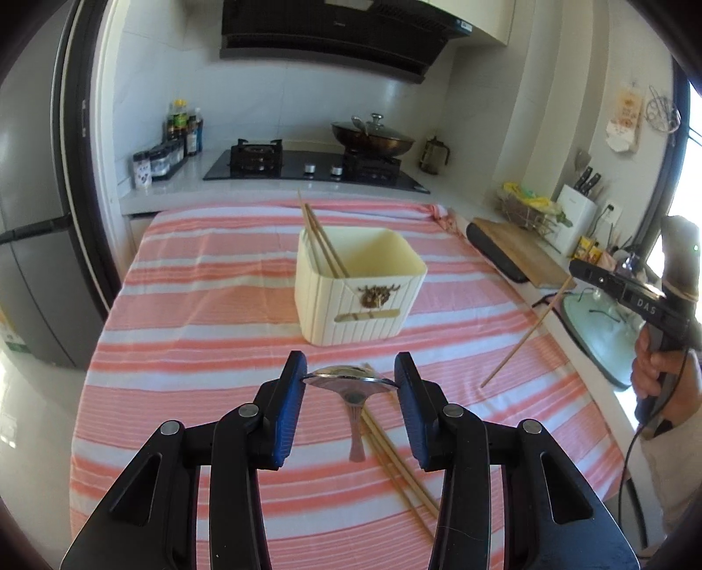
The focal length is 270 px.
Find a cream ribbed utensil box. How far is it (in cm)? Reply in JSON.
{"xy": [358, 285], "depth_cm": 32.4}
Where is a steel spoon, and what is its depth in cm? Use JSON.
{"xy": [351, 379], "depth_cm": 11.9}
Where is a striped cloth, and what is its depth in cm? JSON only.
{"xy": [197, 307], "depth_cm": 38.6}
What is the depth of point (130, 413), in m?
0.23
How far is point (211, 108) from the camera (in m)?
0.87
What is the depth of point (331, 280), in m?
0.31
